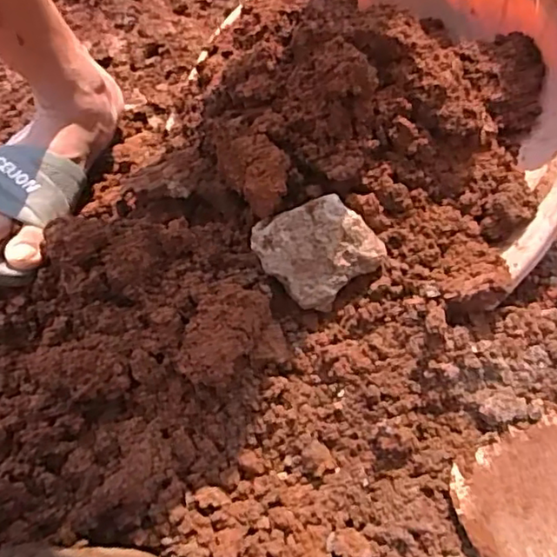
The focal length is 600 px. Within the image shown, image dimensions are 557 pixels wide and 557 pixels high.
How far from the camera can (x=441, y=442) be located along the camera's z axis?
1.532 ft

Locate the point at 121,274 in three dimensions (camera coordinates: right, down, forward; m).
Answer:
(-0.127, -0.004, 0.498)

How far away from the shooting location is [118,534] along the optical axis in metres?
0.450

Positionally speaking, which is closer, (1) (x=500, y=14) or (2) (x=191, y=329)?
(2) (x=191, y=329)

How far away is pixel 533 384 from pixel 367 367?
0.134 m

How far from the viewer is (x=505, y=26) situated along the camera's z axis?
24.35 inches

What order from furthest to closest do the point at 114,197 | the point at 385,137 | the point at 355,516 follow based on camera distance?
the point at 114,197 → the point at 385,137 → the point at 355,516

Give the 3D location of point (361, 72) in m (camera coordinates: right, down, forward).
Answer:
(0.068, -0.171, 0.489)

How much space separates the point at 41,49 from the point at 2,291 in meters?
0.212

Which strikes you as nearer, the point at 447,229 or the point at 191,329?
the point at 191,329

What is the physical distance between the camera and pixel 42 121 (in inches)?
23.29

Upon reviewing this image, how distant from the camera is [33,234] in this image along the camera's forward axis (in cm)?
54.1

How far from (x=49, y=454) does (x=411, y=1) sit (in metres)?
0.598

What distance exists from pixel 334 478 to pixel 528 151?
0.372 m

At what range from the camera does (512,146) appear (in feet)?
1.953

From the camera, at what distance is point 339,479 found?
0.478 m

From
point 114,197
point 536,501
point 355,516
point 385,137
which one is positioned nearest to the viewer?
point 536,501

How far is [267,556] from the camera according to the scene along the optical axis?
42.8 centimetres

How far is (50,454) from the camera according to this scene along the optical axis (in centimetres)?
47.0

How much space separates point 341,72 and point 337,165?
7.7cm

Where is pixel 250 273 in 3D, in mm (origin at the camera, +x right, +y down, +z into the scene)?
(-23, -5, 515)

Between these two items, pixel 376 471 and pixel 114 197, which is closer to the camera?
pixel 376 471

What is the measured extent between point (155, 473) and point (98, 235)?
201 mm
